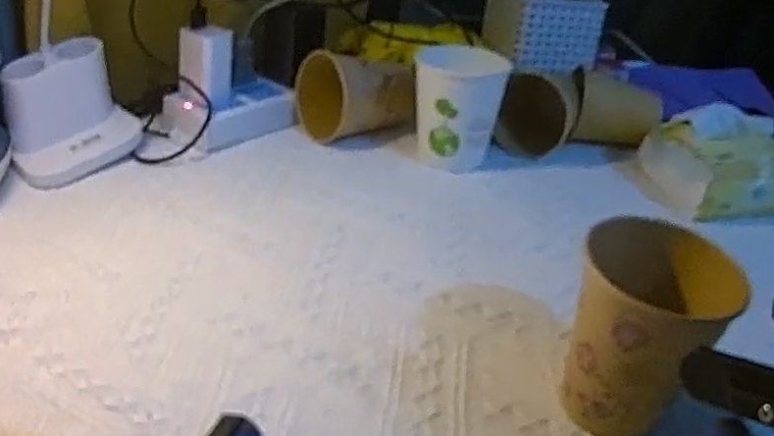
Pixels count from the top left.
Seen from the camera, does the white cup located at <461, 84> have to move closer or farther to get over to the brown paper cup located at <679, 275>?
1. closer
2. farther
1. closer
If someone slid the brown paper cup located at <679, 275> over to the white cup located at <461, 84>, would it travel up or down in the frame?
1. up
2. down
1. up
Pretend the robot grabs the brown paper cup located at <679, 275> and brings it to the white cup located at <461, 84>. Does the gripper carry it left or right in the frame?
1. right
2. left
2. left
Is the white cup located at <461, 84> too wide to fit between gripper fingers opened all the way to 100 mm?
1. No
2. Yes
1. No
